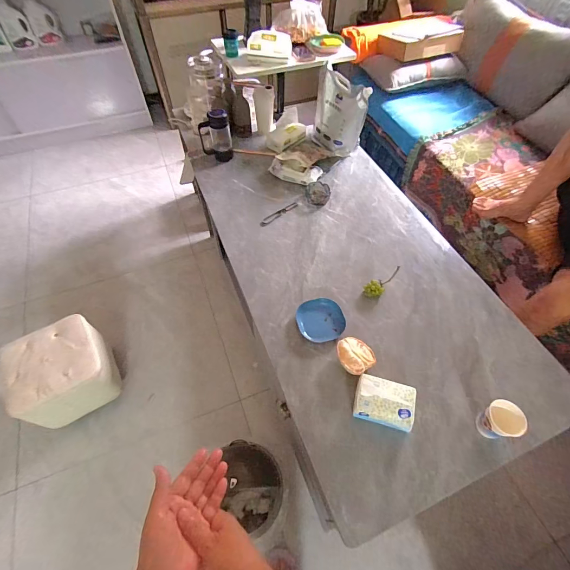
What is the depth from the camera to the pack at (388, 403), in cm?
76.0
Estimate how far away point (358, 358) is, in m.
0.803
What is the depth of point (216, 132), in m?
1.218
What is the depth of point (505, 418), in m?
0.691
